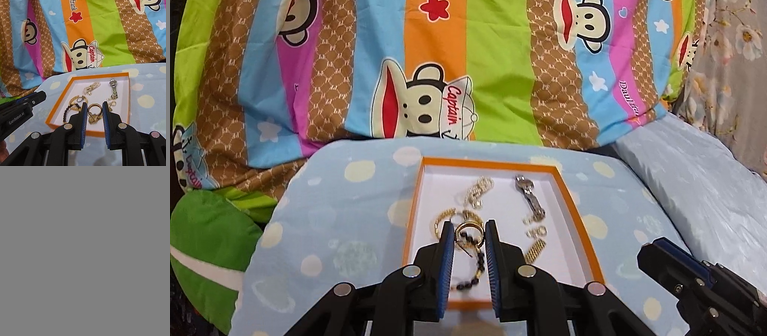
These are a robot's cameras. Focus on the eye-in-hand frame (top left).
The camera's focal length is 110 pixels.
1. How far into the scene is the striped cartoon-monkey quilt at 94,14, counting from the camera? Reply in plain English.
Maybe 46.4 cm.
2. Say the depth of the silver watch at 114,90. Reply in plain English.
I'd estimate 31.2 cm.
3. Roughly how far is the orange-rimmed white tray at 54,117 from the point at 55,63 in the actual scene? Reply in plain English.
Straight line: 35.5 cm.
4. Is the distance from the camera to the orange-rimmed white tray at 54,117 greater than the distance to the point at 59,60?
No.
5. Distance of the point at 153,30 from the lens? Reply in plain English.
38.0 cm, roughly.
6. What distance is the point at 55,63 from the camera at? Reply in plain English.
Around 58.0 cm.
